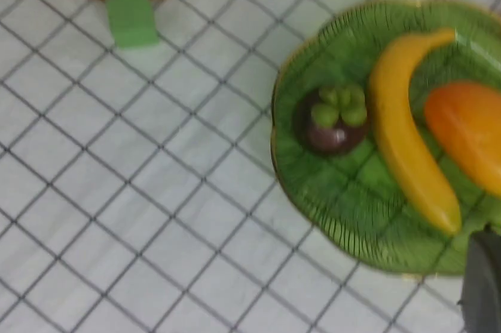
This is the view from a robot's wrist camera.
Which object is larger in real-world size, the plate at <342, 191> or the mangosteen? the plate
To get to the plate at <342, 191>, does the mangosteen need to travel up or down in the frame? down
